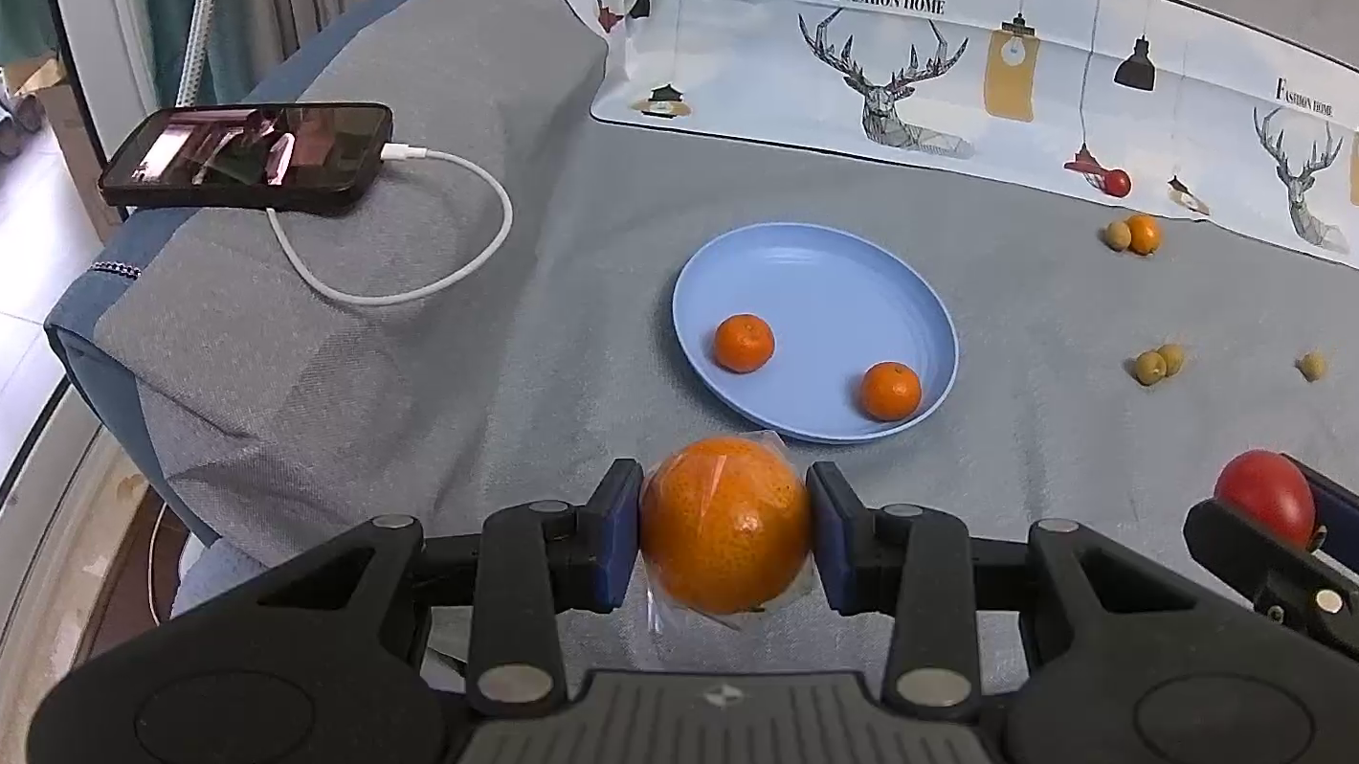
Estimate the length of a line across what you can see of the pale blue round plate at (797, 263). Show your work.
Physical size ≈ 19.4 cm
Opposite edges: (678, 273), (947, 394)
Apparent size = sqrt((947 - 678)^2 + (394 - 273)^2) = 295 px
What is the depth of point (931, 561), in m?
0.09
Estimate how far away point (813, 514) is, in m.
0.12
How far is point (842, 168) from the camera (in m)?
0.64
